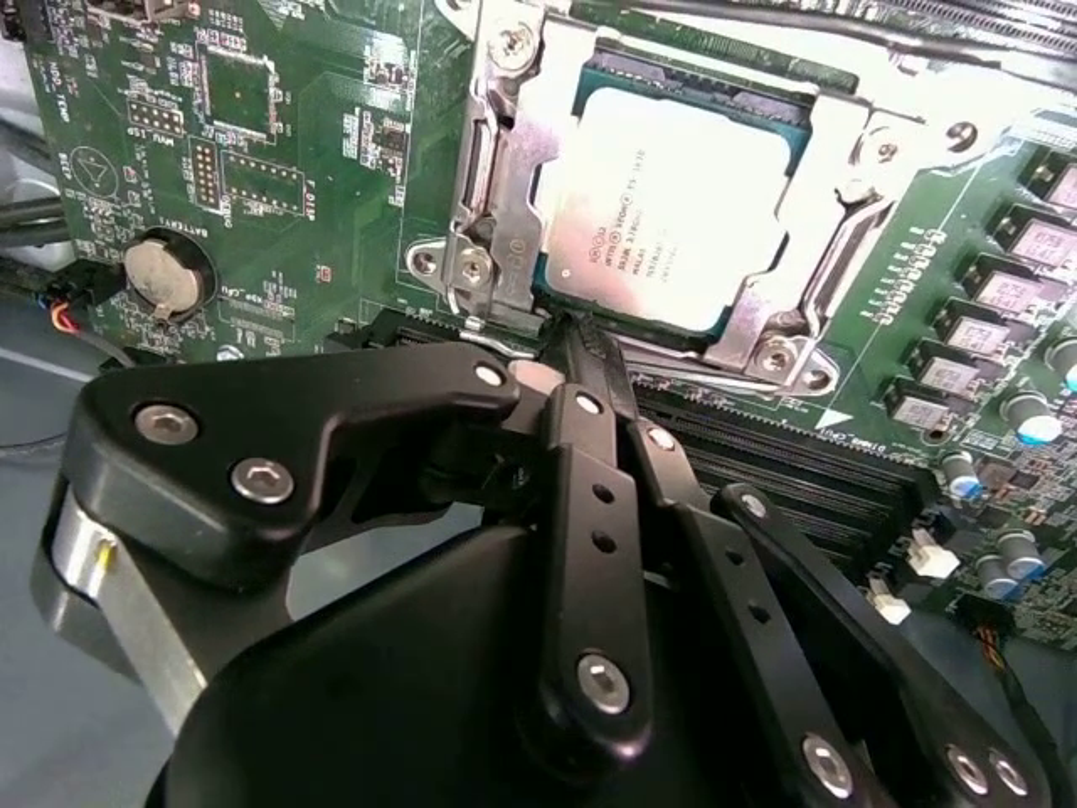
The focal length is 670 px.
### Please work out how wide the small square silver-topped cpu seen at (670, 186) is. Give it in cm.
around 4.6 centimetres

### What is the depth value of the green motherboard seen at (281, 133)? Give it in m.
around 0.146 metres

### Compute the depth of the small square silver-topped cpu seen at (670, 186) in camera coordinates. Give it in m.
around 0.128 metres

